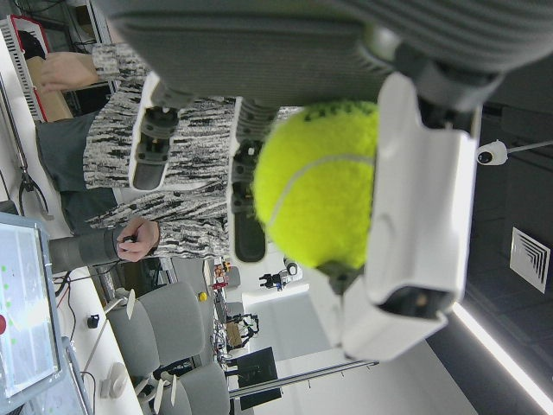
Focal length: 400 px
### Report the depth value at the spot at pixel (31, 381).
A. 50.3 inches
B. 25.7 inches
B

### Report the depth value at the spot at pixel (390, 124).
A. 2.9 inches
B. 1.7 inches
A

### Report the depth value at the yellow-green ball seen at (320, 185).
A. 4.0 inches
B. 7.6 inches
A

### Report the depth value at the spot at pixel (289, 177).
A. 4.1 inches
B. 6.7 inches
A

